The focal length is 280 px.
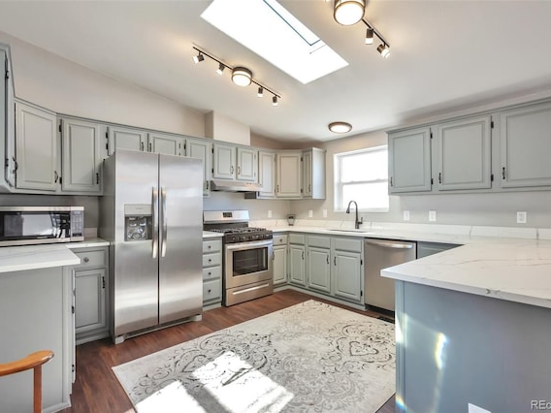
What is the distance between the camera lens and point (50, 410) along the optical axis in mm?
1675

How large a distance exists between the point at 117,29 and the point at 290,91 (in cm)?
180

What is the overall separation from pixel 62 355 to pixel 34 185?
1717 mm

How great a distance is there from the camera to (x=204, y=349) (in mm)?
2439

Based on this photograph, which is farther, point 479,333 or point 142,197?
point 142,197

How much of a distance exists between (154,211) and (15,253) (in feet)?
3.52

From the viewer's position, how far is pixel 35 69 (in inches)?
115

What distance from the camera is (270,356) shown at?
230 centimetres

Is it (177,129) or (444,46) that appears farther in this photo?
(177,129)

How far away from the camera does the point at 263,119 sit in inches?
163

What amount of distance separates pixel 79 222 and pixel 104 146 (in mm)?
863

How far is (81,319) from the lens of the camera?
261 centimetres

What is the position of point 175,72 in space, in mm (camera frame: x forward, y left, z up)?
(3207, 1143, 1539)

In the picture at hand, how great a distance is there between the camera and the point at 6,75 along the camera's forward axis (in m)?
1.80

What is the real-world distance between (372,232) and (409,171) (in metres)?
0.89

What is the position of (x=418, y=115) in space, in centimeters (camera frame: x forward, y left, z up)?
(342, -180, 114)

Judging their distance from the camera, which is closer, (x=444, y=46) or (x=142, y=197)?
(x=444, y=46)

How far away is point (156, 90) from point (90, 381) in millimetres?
3202

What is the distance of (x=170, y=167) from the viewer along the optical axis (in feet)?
9.65

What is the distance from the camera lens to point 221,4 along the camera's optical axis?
2341mm

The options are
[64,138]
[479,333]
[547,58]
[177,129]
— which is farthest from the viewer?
[177,129]

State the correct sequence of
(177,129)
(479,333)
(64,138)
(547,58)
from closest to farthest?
(479,333) < (547,58) < (64,138) < (177,129)

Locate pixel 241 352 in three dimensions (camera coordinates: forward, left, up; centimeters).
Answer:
(237, 29, -124)
